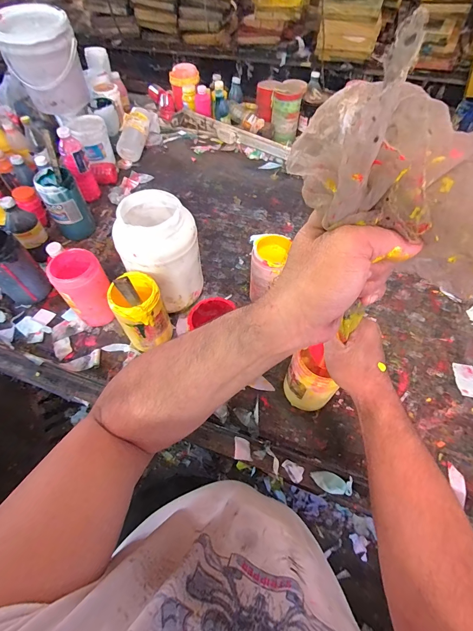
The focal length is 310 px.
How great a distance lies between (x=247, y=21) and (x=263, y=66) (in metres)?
0.19

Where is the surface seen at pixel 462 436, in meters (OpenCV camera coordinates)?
(0.425, 0.227, 0.573)

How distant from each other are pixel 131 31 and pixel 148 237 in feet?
5.30

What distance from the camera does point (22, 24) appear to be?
0.77m

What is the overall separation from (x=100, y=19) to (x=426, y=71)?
1584 mm

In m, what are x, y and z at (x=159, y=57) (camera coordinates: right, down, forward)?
(-0.406, -1.357, 1.608)

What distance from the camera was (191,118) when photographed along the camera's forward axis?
3.702 ft

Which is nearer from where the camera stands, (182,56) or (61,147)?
(61,147)

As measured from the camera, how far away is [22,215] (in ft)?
2.33

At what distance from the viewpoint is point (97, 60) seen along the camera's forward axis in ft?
4.14

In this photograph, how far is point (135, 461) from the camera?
0.29 metres

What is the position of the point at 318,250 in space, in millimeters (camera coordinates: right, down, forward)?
(57, -45, 212)

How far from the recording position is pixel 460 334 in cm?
68.9

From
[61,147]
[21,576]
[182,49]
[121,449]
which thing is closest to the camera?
[21,576]

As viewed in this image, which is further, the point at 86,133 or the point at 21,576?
the point at 86,133

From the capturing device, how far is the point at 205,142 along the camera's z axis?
1113 millimetres

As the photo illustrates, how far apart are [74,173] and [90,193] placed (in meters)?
0.08

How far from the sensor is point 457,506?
308 mm

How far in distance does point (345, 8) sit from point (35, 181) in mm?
1397

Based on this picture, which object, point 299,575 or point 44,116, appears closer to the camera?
point 299,575

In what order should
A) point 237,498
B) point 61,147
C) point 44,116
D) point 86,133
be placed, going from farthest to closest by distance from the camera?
point 44,116, point 86,133, point 61,147, point 237,498

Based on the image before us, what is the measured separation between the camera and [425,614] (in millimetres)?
275

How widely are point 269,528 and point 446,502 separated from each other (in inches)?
8.26
